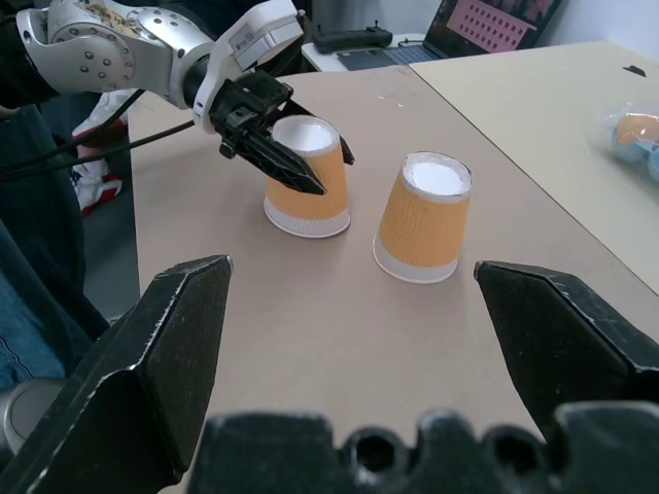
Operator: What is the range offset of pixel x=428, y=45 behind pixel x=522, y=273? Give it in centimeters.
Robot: 94.5
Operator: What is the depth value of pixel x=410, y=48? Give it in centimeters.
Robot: 102.4
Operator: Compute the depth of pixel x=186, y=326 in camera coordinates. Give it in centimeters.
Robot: 7.0
